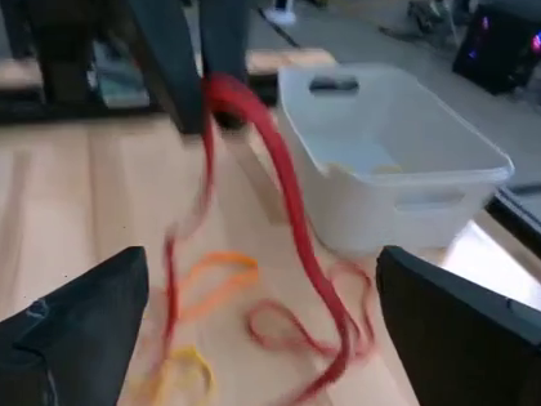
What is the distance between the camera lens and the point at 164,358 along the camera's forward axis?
0.248m

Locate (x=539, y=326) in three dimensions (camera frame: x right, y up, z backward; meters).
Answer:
(0.042, -0.020, -0.071)

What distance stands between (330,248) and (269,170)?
11.5cm

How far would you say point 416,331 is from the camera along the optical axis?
3.59 inches

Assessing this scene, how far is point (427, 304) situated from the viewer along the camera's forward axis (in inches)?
3.44

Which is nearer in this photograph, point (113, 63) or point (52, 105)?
point (52, 105)

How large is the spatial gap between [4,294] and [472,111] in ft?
9.616

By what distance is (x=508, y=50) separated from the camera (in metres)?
2.862

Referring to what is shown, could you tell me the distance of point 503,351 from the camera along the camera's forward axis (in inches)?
2.73

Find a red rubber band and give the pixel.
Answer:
(289, 183)

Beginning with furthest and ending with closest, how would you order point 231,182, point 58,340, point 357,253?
point 231,182, point 357,253, point 58,340

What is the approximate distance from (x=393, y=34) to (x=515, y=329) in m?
4.166

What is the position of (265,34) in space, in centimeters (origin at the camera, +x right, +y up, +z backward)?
(-4.3, 139.7, -345.2)

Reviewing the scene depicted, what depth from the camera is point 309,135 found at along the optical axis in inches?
18.46

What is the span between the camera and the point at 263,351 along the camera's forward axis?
264mm

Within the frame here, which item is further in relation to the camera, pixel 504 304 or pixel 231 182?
pixel 231 182

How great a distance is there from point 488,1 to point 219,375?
3.383 metres

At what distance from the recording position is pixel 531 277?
35.4cm
